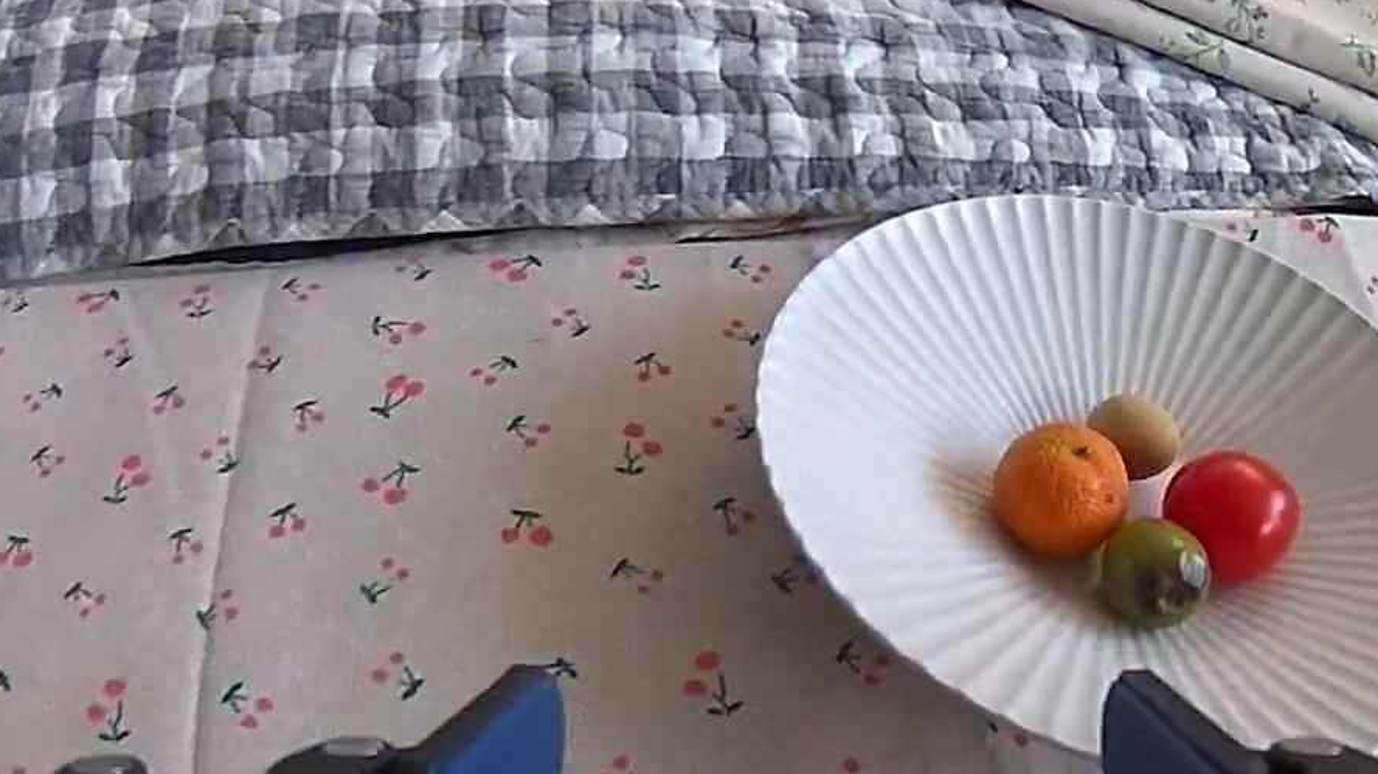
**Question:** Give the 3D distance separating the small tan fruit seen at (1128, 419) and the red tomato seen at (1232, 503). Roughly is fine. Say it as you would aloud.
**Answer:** four centimetres

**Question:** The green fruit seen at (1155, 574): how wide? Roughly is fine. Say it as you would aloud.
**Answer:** three centimetres

